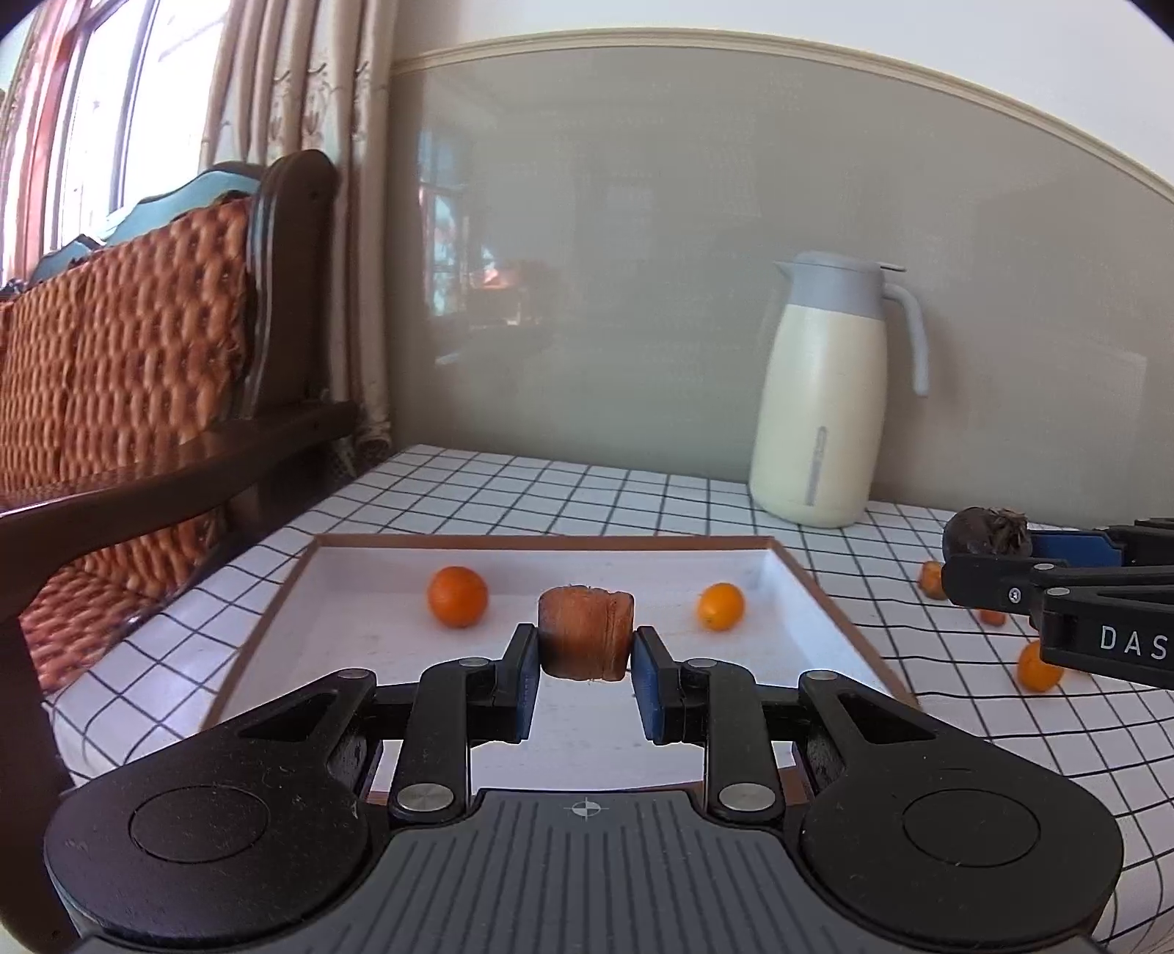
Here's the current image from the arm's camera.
measured distance the small orange fruit at (458,594) to the cream thermos jug at (821,415) - 38cm
closest to lens, the small orange fruit at (458,594) or the cream thermos jug at (821,415) - the small orange fruit
the small orange fruit at (458,594) width - 4cm
